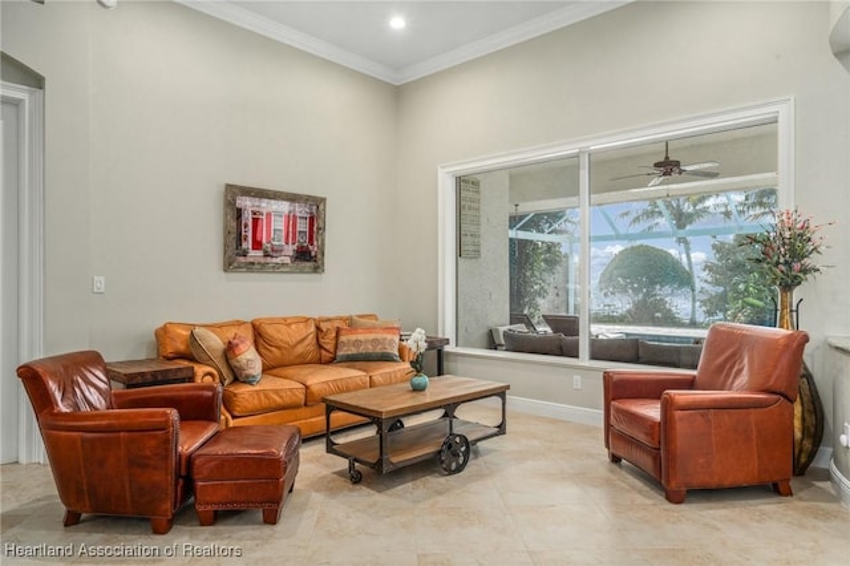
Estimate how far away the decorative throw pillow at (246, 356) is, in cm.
400.4
